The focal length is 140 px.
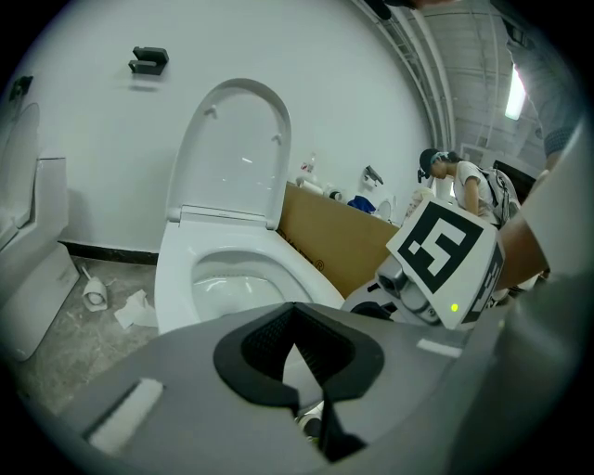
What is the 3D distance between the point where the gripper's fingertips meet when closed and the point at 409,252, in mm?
96

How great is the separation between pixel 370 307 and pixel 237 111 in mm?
620

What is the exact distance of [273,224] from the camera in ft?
1.800

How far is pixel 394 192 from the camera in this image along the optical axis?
5.255 feet

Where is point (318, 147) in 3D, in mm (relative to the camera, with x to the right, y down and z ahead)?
(154, -576, 825)

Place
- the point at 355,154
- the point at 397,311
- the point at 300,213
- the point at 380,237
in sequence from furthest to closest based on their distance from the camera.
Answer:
the point at 355,154 > the point at 300,213 > the point at 380,237 > the point at 397,311

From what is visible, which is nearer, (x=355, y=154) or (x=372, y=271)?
(x=372, y=271)

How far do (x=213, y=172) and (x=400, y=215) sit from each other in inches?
102.85

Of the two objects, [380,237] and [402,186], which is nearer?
[380,237]

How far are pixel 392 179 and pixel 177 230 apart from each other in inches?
78.29

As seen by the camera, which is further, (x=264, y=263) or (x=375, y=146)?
(x=375, y=146)

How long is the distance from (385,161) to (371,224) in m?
1.434

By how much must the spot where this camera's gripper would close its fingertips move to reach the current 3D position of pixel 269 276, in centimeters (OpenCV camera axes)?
(-9.3, 8.5, 34.0)

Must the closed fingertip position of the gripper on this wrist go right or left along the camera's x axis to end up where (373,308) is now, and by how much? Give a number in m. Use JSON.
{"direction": "right", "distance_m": 0.078}

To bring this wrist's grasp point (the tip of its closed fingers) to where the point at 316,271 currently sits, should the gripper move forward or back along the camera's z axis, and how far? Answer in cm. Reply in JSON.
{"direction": "forward", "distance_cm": 29.7}

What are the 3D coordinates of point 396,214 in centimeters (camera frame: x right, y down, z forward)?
(158.7, -32.3, 189.8)

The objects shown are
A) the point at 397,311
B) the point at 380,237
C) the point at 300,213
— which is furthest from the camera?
the point at 300,213

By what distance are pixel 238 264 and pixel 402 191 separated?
2.319 metres

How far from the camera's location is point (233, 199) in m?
0.465

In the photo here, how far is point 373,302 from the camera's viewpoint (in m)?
0.134

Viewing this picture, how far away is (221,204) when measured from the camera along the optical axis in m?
0.444

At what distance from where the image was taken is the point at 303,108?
0.652m

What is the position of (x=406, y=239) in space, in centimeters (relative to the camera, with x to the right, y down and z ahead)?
(9.8, 0.4, 10.5)

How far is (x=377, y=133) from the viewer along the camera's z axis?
1004 mm

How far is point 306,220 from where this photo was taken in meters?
0.478

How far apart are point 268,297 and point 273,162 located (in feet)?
1.623

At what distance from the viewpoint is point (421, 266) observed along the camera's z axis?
0.083 m
